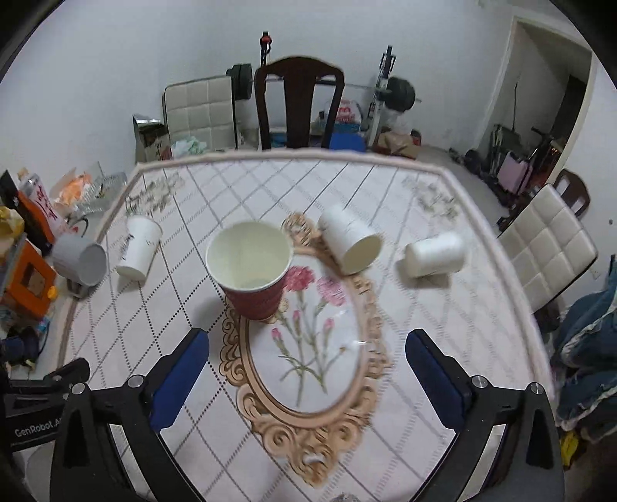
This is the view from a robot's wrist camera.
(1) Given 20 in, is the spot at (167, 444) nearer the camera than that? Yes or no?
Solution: Yes.
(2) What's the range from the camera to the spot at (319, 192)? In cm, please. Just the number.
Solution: 46
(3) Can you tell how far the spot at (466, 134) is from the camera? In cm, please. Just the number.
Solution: 208
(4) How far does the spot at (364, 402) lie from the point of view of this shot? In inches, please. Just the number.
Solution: 10
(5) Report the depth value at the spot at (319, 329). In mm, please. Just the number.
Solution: 296
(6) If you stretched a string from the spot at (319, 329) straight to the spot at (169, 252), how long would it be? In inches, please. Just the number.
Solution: 11
